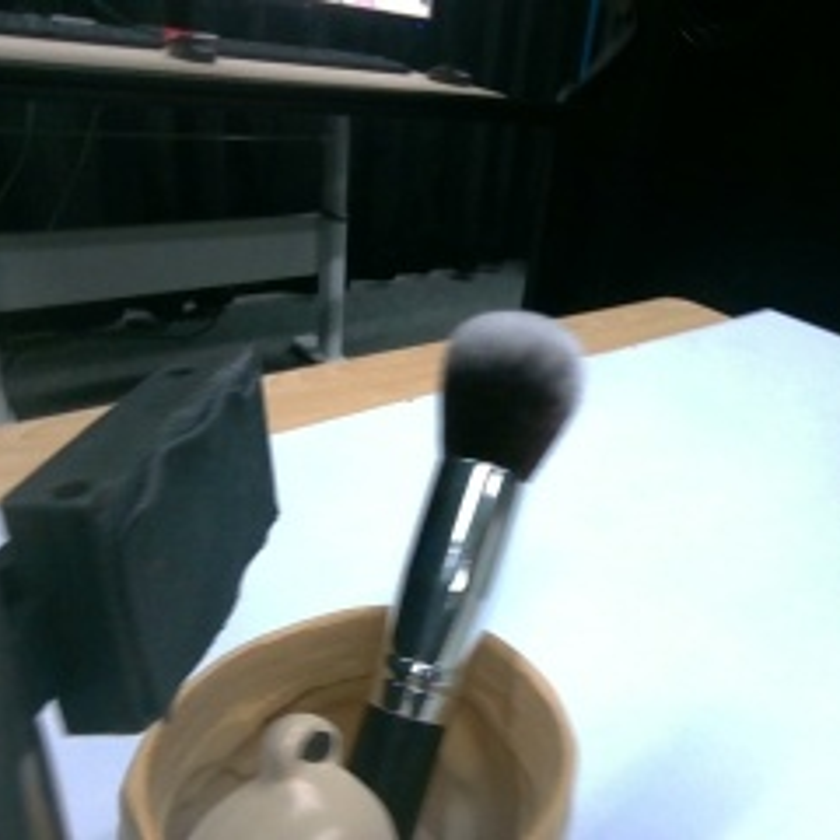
1. Give the true size of the shiny metal ferrule along its longest axis. In centimetres, please. Number only.
5.0
2. Give me the width of the shiny metal ferrule, please. In centimetres, please. Number only.
1.5
3. What distance is the shiny metal ferrule from the camera at in centimetres? Number only.
15.2
